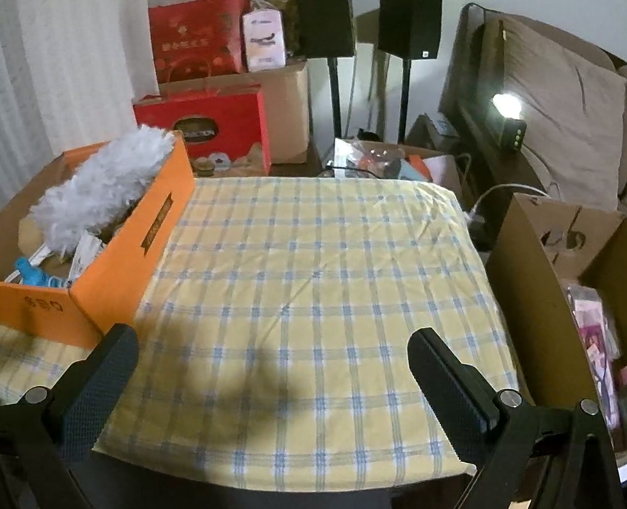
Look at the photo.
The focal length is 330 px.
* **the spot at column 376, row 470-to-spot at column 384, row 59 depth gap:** 777 millimeters
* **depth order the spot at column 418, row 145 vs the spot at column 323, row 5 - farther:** the spot at column 418, row 145
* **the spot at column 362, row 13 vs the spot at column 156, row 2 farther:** the spot at column 362, row 13
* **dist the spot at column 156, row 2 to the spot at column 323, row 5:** 495 millimeters
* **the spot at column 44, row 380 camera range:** 226 millimeters
